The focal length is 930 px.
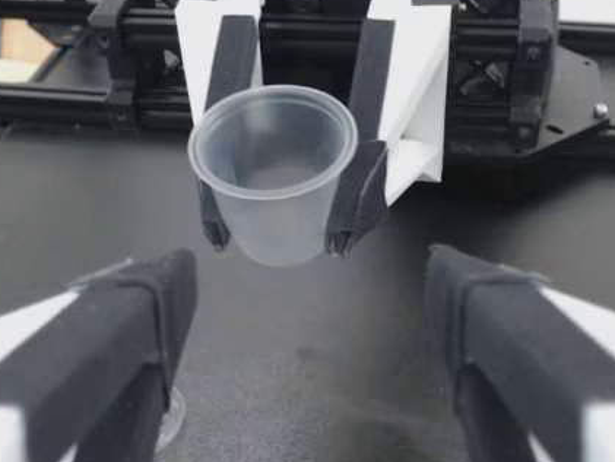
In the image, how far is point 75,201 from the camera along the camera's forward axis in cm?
59.9

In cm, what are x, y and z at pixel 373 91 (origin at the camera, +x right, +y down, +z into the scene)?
(2.0, -4.2, 28.4)

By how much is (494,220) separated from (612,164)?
0.386 feet

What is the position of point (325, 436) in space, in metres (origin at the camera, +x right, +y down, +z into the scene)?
(0.008, 0.095, 0.427)

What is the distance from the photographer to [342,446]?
0.42 metres

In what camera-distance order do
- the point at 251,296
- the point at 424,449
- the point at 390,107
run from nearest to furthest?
1. the point at 390,107
2. the point at 424,449
3. the point at 251,296

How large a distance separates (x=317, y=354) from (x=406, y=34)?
0.715ft

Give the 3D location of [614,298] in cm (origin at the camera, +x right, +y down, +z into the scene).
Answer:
(17.1, 3.8, 51.9)

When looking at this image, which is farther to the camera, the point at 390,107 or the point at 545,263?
the point at 545,263

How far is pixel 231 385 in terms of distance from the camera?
455 millimetres

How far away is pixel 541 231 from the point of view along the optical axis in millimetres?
576

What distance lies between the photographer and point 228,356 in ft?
1.55

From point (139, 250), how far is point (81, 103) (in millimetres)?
179

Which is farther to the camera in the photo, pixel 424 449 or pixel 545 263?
pixel 545 263

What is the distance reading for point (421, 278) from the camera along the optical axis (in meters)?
0.53

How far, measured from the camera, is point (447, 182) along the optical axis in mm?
625

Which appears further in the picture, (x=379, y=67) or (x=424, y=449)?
(x=424, y=449)

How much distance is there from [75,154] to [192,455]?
0.30 metres

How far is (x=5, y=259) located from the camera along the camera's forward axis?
0.54 metres

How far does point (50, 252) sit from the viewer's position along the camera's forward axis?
0.55 metres

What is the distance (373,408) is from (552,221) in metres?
0.21

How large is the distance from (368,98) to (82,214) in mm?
344

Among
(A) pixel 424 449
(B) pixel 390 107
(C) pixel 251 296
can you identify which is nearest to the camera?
(B) pixel 390 107
